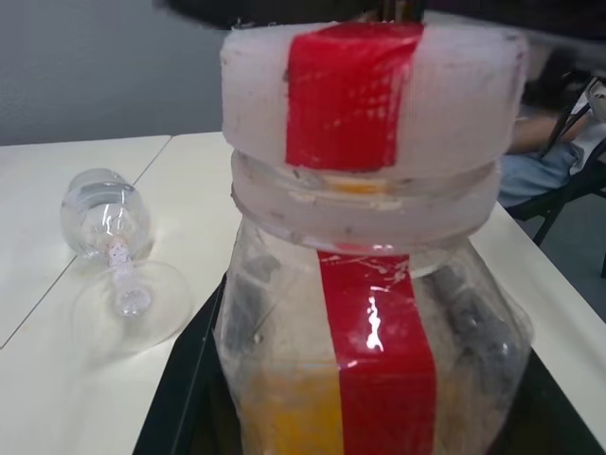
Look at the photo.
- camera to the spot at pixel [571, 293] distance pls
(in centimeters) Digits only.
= 27
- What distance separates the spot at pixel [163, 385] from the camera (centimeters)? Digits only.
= 6
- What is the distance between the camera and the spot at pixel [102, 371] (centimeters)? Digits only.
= 24
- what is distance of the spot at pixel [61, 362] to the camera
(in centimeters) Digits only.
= 24
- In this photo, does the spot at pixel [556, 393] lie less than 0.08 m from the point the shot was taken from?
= Yes
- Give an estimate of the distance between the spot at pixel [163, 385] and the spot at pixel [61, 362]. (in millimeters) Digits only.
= 238
